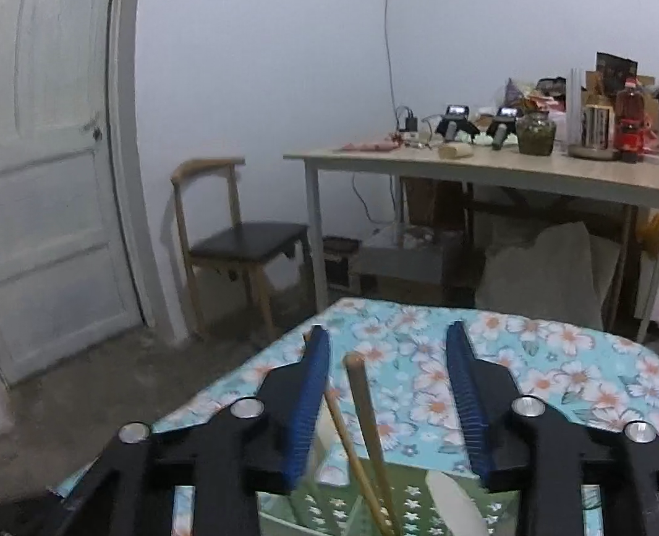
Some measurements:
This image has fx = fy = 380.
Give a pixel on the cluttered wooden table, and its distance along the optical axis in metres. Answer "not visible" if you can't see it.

(509, 173), 0.74 meters

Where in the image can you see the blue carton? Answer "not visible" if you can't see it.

not visible

